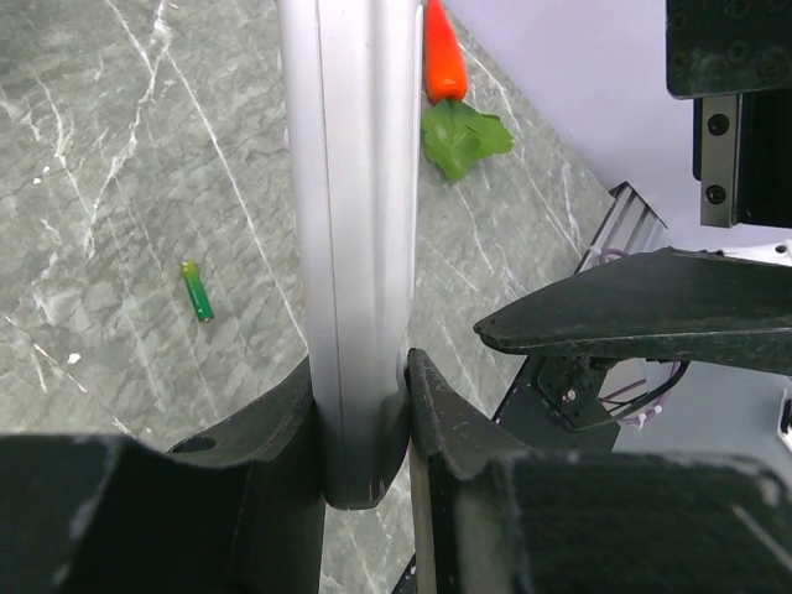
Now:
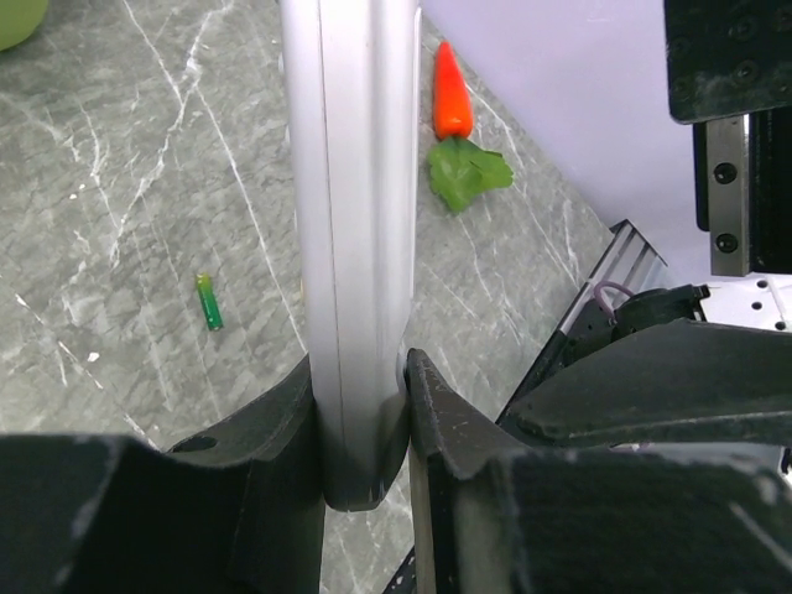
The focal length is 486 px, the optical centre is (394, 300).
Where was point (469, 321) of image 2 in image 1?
[472, 296]
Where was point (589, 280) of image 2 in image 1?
[591, 247]
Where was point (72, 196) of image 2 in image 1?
[36, 180]
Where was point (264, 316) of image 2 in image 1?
[257, 302]
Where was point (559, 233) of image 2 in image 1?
[559, 199]
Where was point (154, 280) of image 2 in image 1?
[134, 270]
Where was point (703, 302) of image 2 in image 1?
hidden
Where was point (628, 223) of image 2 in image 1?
[627, 185]
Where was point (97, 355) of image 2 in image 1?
[77, 356]
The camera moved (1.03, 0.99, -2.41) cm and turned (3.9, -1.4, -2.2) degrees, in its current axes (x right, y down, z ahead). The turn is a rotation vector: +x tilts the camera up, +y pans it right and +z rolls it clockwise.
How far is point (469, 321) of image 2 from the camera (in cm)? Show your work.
In image 1: (472, 296)
Lens distortion: small
Corrected for the turn = (472, 296) rotated by (-3.9, 1.4, 2.2) degrees = (484, 332)
Disparity in x = 484 − 469 = 15 px
Pixels from centre = 484 − 394 = 90 px
Depth = (focal length × move right − pixels from centre × move ahead) ÷ disparity = (486 × 1.03 − 90 × (-2.41)) ÷ 15 = (500.58 − (-216.9)) ÷ 15 = 717.48 ÷ 15 = 47.8 cm
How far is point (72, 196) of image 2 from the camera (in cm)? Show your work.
In image 1: (36, 180)
Lens distortion: small
Corrected for the turn = (36, 180) rotated by (-3.9, 1.4, 2.2) degrees = (63, 203)
Disparity in x = 63 − 72 = -9 px, too small to triangulate
Depth by eye ≈ 34.5 cm
